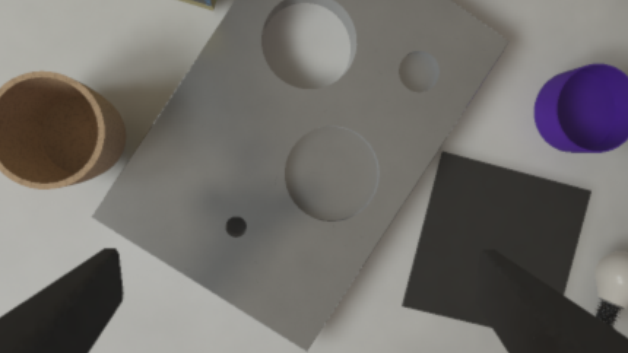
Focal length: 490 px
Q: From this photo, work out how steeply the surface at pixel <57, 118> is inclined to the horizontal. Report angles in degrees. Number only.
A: 0
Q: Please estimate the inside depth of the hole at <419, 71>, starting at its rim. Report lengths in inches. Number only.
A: 0.3
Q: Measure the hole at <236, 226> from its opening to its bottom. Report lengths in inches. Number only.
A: 0.5
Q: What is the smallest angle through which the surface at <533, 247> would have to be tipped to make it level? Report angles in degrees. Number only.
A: 0
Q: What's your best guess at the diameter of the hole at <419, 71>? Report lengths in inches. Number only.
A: 0.9
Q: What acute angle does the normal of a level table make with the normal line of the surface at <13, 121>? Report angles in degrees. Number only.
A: 87
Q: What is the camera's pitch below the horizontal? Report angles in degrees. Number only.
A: 83
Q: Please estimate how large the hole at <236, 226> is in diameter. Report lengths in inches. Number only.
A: 0.5
